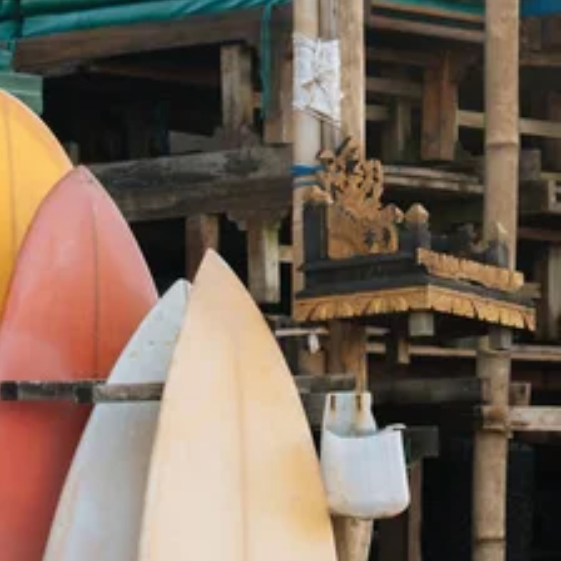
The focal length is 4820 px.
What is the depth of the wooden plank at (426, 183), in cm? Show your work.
Opposite edges: (383, 174), (483, 186)
Physical size ≈ 34.9 cm
Size in pixels = √((483 − 383)² + (186 − 174)²) = 101 px
Depth = focal length × physical size ÷ size in pixels = 4820 × 34.9 ÷ 101 = 1665.5 cm
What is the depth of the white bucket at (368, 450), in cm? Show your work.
Opposite edges: (357, 392), (370, 521)
Physical size ≈ 23.3 cm
Size in pixels = √((370 − 357)² + (521 − 392)²) = 130 px
Depth = focal length × physical size ÷ size in pixels = 4820 × 23.3 ÷ 130 = 863.9 cm
